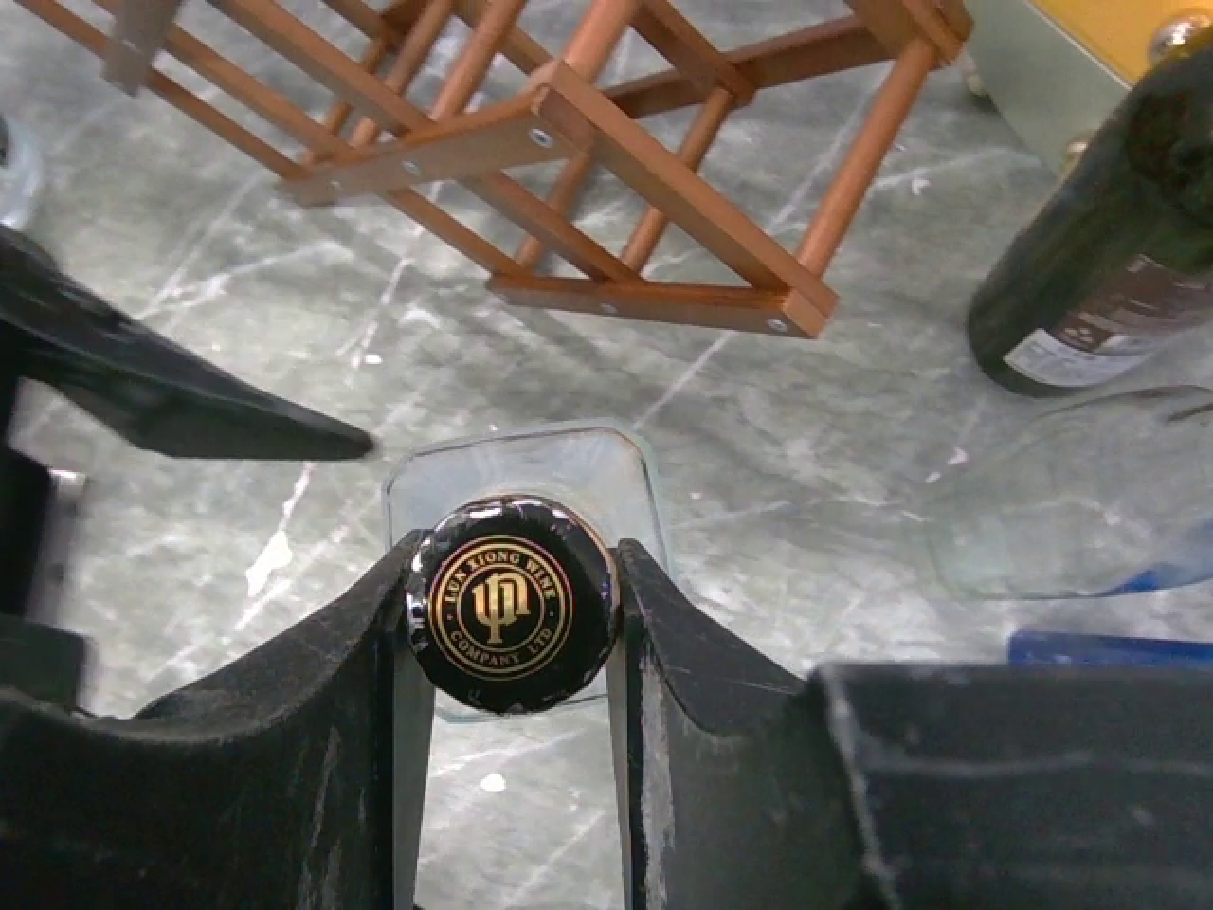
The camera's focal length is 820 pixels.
Which way would a fan aimed from the bottle at (1200, 198) at the black cap at (508, 577) push the air, left or right as seen by the camera?
Answer:
Left.
If I tell you to grab whichever is farther left in the image, which do you take, the bottle at (1200, 198) or the black cap at (508, 577)?
Answer:
The black cap.
Reading the picture upward from its lower edge, which comes last, the black cap at (508, 577) or the bottle at (1200, 198)?
Answer:
The bottle.
If you index the photo as a matrix with rows counted from the top, does the black cap at (508, 577) sit in a later row than the bottle at (1200, 198)?
Answer:
Yes.
